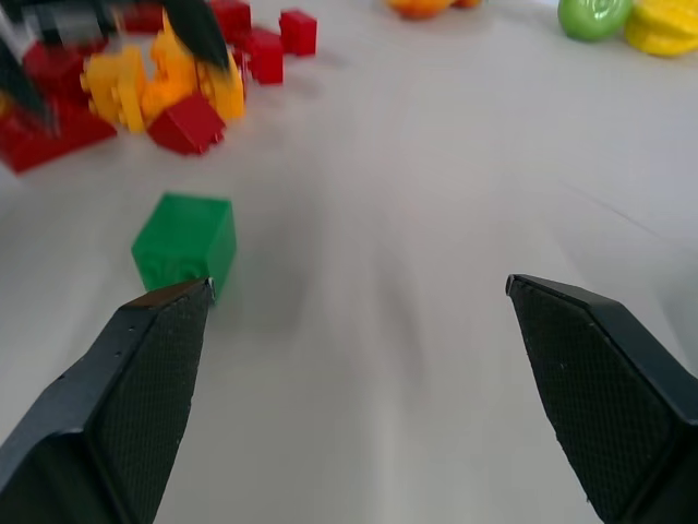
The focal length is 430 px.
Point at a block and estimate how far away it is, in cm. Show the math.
Location: (190, 124)
Edges: (163, 146), (213, 109)
Size in the image = √((213 - 163)² + (146 - 109)²) = 62 px
True size ≈ 3.8 cm
Depth = focal length × true size / size in the image = 430 × 3.8 / 62 = 26.4 cm
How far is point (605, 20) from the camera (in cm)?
46.2
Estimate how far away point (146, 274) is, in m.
0.17
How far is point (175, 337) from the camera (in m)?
0.08
